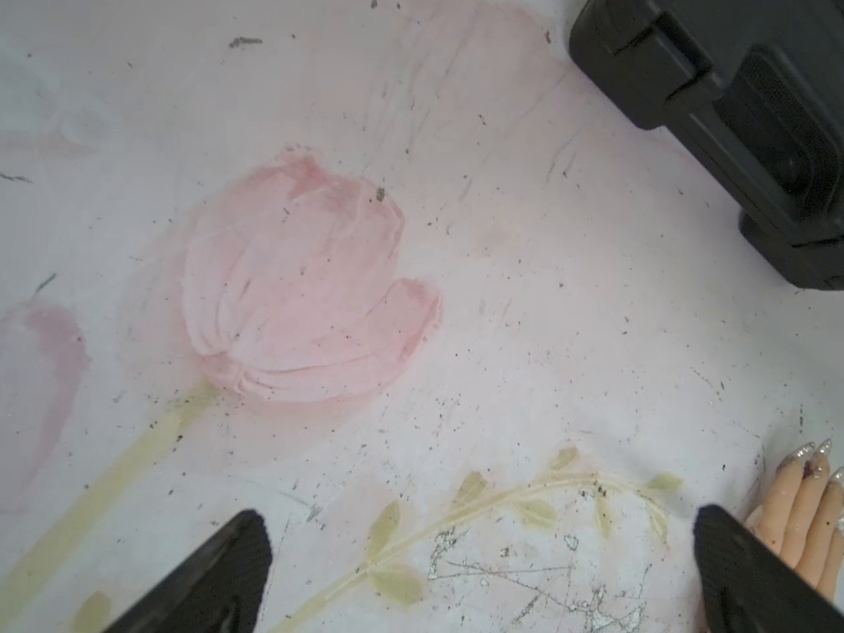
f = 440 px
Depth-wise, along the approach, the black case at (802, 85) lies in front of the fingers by 19 cm.
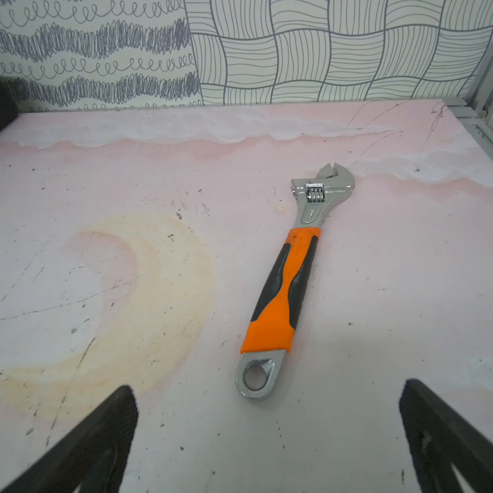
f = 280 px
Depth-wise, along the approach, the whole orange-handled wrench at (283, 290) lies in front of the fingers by 8 cm.
